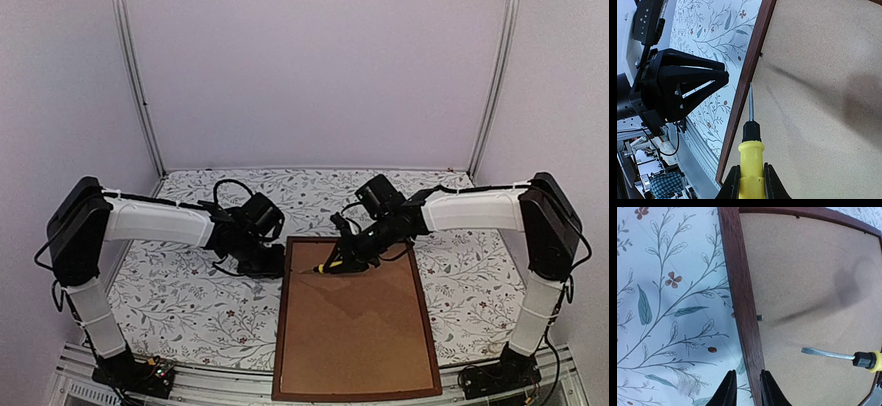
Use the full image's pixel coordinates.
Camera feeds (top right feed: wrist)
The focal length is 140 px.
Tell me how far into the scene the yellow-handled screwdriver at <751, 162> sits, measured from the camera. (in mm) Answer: 83
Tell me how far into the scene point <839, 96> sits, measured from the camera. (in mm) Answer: 110
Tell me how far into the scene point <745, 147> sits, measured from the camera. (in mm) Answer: 91
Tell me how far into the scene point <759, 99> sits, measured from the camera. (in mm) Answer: 179
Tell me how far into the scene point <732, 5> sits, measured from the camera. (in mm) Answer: 197
